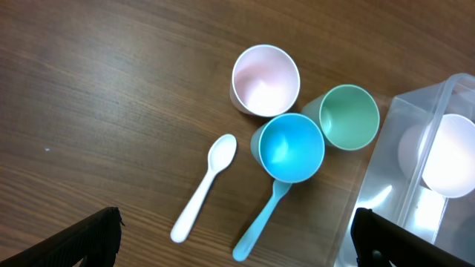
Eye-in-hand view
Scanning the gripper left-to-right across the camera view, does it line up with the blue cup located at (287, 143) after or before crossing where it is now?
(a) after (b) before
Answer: (a) after
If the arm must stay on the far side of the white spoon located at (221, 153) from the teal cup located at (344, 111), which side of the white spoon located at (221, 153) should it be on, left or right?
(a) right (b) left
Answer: (b) left
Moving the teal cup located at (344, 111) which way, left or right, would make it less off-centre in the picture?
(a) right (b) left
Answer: (b) left
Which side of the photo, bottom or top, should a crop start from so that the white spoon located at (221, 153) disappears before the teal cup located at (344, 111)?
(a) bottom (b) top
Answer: (a) bottom
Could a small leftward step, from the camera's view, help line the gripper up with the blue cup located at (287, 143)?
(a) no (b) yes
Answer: (a) no
